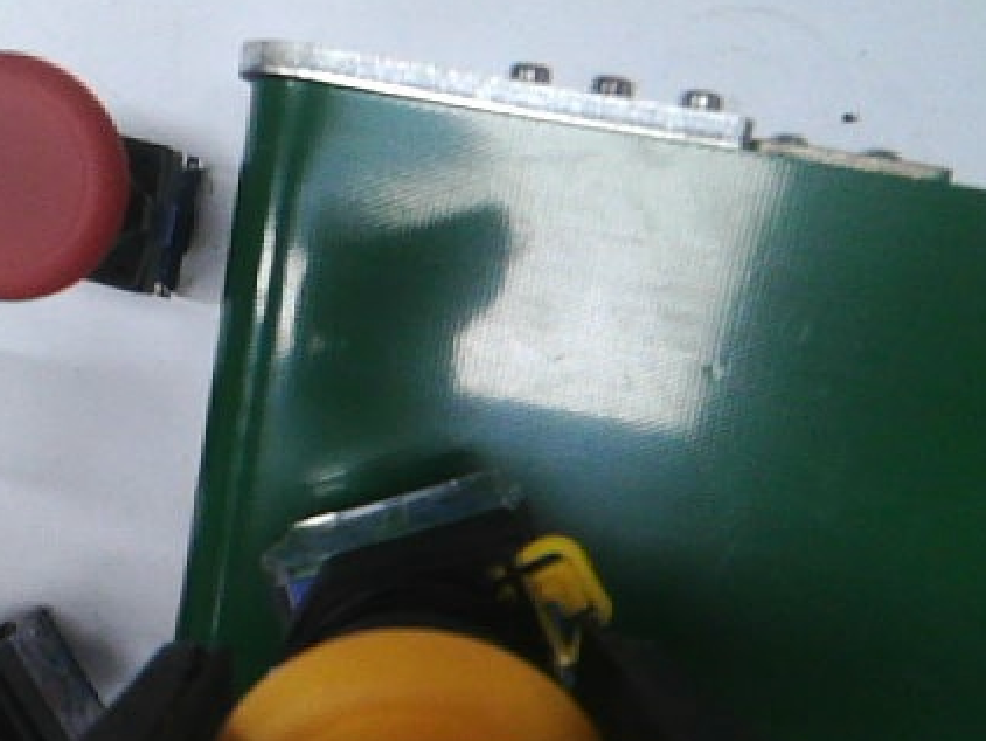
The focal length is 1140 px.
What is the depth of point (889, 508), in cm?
18.8
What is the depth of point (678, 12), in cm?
24.4
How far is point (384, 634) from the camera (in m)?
0.11
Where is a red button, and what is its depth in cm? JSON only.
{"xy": [1, 160], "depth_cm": 17.6}
